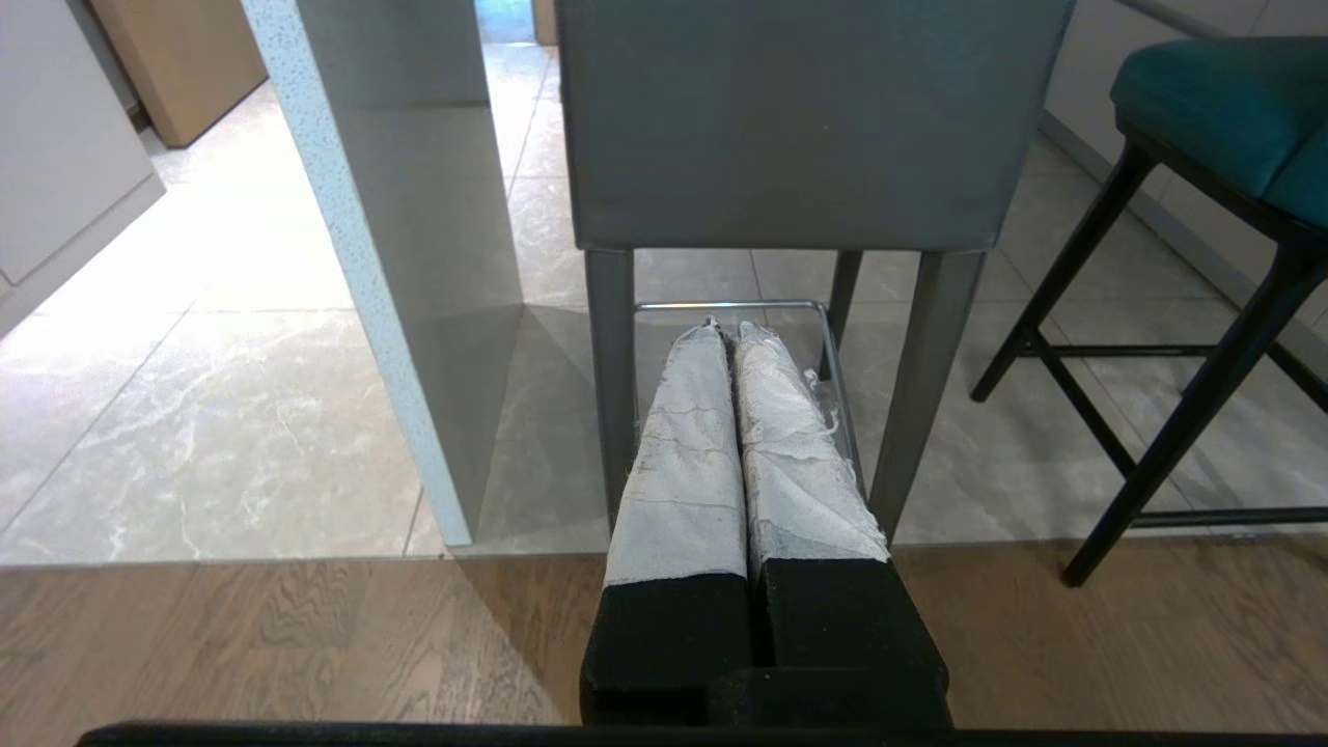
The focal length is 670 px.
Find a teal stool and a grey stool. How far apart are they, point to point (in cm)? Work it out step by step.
Teal stool: pixel (1219, 100), depth: about 69.2 cm
Grey stool: pixel (791, 122), depth: about 51.6 cm
Gap across the image: about 48.9 cm
Depth gap = 69.2 - 51.6 = 17.6 cm
Straight-line distance = sqrt(gap across the image^2 + depth gap^2) = sqrt(48.9^2 + 17.6^2) = 52.0 cm
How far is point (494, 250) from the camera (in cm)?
115.9
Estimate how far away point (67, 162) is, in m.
1.47
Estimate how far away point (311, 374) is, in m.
1.25
